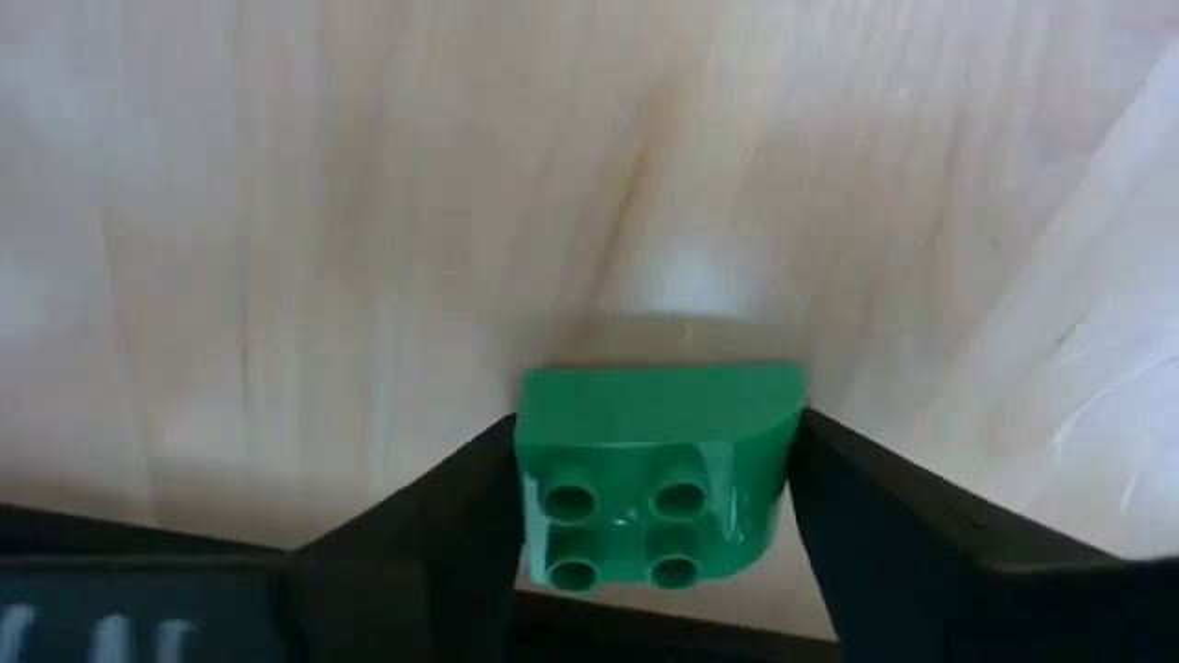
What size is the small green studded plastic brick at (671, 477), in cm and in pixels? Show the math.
Physical size: about 3.6 cm
Edges: (523, 481), (784, 474)
Size in pixels = sqrt((784 - 523)^2 + (481 - 474)^2) = 261 px
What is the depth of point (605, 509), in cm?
8.1
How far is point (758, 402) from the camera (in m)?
0.079
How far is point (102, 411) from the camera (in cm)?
8.0
